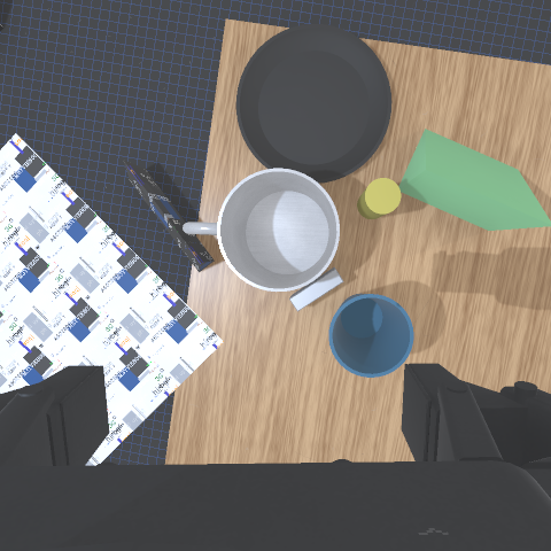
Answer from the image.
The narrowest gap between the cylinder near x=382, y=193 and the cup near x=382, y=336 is 6 cm.
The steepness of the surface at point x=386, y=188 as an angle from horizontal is 0°.
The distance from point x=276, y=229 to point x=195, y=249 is 8 cm.
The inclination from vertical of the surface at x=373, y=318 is 90°.
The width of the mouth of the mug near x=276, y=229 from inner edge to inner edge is 9 cm.
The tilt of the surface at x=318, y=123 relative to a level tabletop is 0°.
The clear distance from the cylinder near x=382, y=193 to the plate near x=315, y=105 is 2 cm.
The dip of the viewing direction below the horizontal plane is 82°.
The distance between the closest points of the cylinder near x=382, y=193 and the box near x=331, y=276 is 6 cm.
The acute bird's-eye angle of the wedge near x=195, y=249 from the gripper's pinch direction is 53°.
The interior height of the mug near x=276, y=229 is 9 cm.
